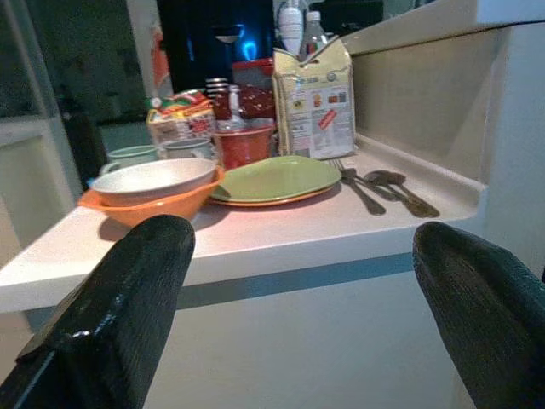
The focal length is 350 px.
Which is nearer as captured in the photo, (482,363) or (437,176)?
(482,363)

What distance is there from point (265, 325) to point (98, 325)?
0.399 metres

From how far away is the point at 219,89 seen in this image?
877 mm

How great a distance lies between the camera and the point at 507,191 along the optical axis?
0.400 meters

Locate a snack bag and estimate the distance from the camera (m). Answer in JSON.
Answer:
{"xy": [178, 115], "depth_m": 0.764}

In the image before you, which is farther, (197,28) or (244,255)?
(197,28)

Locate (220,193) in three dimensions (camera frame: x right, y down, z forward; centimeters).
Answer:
(-8.5, -1.7, 53.5)

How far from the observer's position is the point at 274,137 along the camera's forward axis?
763 millimetres

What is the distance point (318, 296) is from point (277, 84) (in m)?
0.461

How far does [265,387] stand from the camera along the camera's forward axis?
47.5 centimetres

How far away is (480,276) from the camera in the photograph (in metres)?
0.072

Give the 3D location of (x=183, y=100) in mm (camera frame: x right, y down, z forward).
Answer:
(-220, -249, 827)

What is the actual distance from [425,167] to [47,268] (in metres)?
0.509

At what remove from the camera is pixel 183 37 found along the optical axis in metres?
0.841

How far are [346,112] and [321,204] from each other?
0.290 meters

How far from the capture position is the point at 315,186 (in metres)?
0.537

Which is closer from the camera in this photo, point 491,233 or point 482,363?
point 482,363

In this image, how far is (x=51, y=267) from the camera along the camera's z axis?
0.394m
